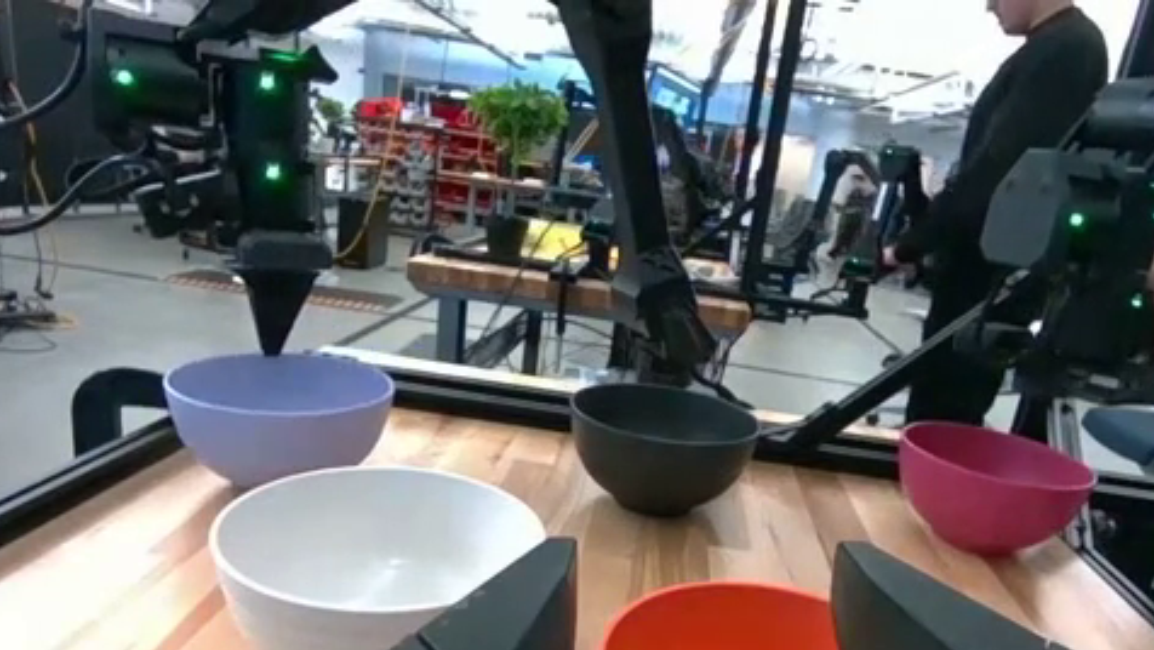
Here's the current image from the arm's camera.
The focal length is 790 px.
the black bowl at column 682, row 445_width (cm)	12.7
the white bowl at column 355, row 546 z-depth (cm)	44.4
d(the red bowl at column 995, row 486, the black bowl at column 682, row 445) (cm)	23.7
